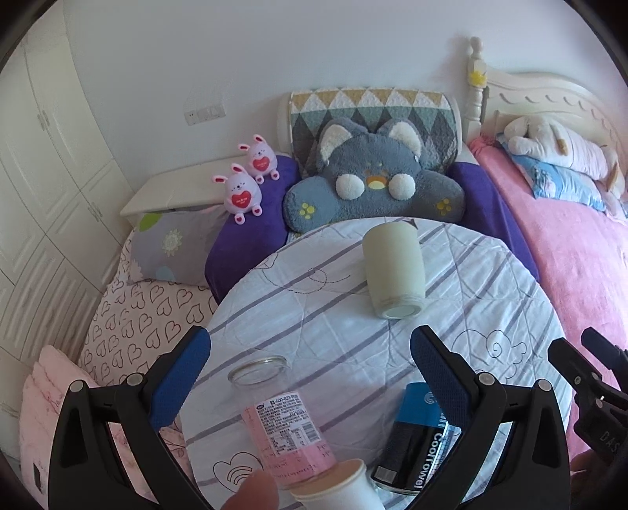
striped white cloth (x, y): <322, 313>
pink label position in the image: <276, 408>
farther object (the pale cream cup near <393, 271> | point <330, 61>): point <330, 61>
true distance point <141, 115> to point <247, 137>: 29.6 inches
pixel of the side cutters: not in frame
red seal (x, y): not found
